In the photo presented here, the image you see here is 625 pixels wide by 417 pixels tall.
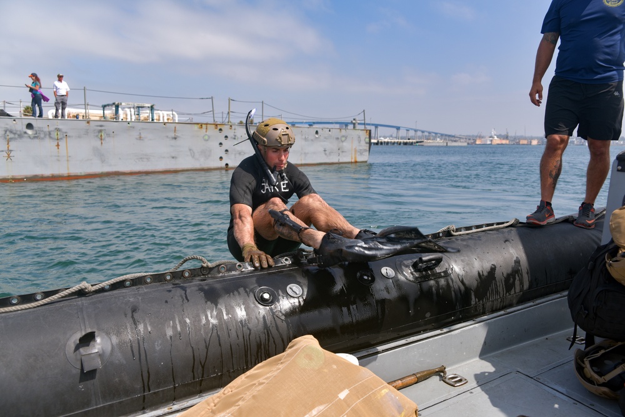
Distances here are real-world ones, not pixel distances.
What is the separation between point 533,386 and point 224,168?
21775 mm

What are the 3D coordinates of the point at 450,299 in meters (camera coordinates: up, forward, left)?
(-0.58, 2.85, -0.88)

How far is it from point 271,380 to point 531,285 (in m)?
2.58

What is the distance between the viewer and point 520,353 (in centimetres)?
289

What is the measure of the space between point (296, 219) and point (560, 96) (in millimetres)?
2448

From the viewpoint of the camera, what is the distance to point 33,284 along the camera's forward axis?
229 inches

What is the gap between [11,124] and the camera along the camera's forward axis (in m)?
17.4

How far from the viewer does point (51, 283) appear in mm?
5867

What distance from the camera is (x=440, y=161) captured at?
40.3 metres

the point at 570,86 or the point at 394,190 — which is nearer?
the point at 570,86

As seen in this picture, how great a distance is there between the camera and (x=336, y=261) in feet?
8.34

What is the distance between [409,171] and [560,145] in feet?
76.1

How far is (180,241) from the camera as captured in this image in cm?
804

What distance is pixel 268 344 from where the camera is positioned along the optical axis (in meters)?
2.30

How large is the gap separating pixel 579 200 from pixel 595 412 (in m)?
13.6

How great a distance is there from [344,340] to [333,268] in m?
0.42

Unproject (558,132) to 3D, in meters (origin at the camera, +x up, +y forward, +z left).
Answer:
(0.62, 3.68, -2.03)

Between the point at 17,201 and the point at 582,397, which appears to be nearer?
the point at 582,397

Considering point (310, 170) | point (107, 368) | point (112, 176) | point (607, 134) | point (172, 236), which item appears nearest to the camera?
point (107, 368)

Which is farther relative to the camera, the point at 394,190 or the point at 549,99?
the point at 394,190

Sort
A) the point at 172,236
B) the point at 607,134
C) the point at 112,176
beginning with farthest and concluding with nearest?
the point at 112,176 → the point at 172,236 → the point at 607,134

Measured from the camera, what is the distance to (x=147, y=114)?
83.9 ft

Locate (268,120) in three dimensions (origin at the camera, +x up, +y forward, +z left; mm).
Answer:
(707, 3580, 354)
